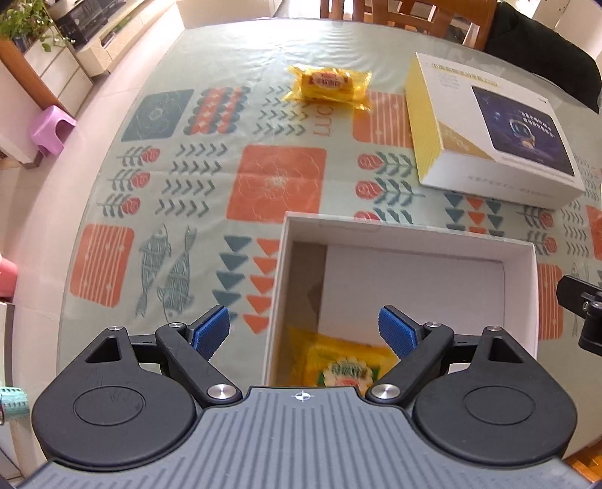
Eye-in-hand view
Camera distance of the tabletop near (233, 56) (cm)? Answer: 39.8 centimetres
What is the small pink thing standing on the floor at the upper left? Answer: A plastic stool
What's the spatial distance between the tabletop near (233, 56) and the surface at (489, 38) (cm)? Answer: 62.3 centimetres
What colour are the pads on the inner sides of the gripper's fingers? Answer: The pads are blue.
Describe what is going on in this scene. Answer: A two-fingered gripper is held over a table with a patterned cover, above an open white box that has a shiny packet inside. Another similar packet and a closed carton sit farther back on the table. Chairs, a houseplant and household furniture can be seen around the table.
